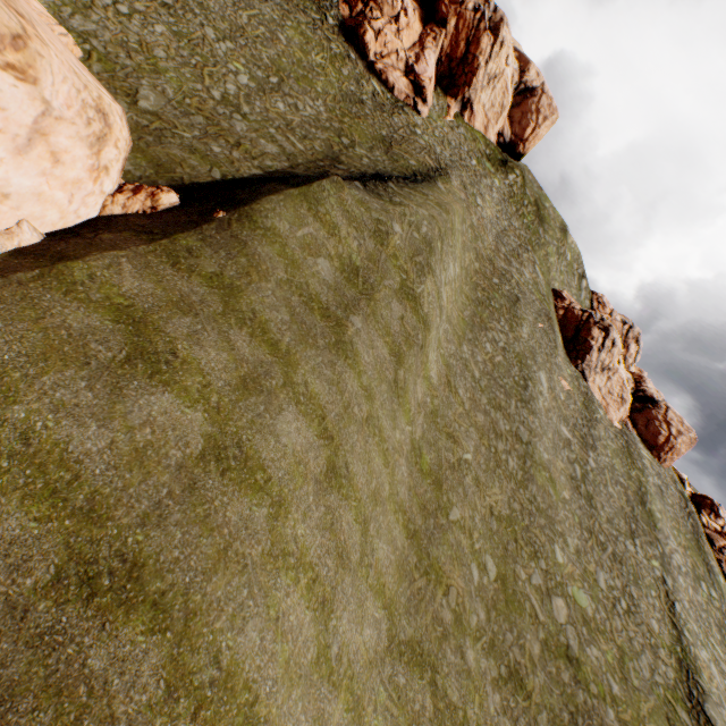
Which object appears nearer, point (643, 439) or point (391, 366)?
point (391, 366)

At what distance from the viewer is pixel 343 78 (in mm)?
35719

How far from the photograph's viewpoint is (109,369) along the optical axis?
28.7ft

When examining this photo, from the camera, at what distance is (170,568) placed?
7.82 metres

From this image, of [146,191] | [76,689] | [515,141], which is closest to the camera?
[76,689]

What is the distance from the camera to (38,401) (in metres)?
7.68

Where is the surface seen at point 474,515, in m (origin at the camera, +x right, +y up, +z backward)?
(6.10, -8.33, -19.81)

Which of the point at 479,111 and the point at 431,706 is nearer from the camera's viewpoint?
the point at 431,706

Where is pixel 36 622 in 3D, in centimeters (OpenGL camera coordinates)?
(-582, -463, -648)

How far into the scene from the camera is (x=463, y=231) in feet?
104

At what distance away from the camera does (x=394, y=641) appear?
13227 millimetres

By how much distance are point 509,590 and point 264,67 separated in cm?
4029

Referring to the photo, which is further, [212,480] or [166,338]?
[166,338]

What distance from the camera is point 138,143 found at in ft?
60.6

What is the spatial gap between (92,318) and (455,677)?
18117 mm

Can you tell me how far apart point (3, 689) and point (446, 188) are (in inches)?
1470

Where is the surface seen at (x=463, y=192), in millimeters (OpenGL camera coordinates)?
(10777, 18327, -38969)

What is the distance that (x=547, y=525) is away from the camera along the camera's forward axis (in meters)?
23.5

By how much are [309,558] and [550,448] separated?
24404 mm

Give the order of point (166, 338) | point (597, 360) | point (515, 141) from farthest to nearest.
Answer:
point (515, 141) > point (597, 360) > point (166, 338)

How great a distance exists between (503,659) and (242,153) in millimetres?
30628

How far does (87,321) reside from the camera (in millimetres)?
9008

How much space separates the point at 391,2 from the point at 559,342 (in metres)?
42.5
